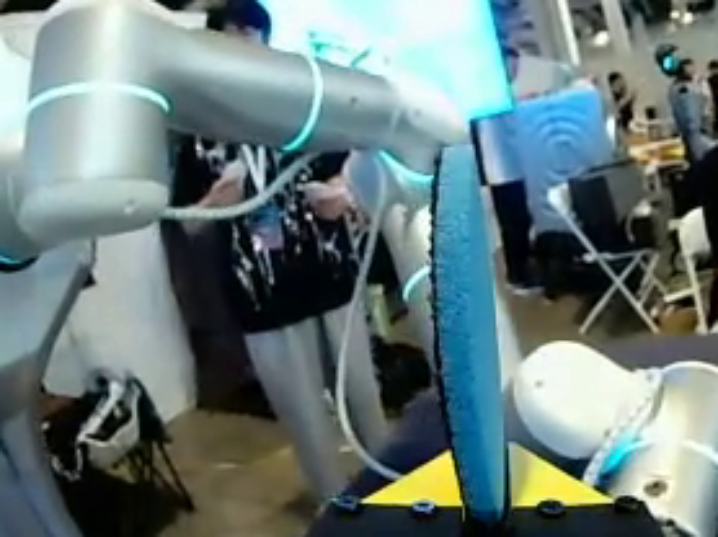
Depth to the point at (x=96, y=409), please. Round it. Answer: 2.0 m
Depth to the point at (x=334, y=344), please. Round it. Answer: 1.6 m
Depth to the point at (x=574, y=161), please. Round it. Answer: 2.8 m
